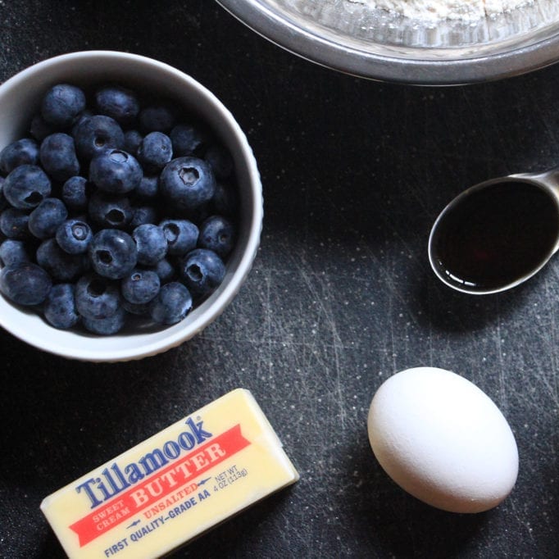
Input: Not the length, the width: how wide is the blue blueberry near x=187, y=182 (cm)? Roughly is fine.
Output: about 2 cm
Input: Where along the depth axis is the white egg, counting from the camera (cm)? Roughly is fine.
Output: about 40 cm
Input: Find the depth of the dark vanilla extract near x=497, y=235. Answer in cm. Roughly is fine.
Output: about 44 cm
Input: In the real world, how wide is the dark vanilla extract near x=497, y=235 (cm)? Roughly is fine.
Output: about 3 cm
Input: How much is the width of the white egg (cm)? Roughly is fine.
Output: about 4 cm
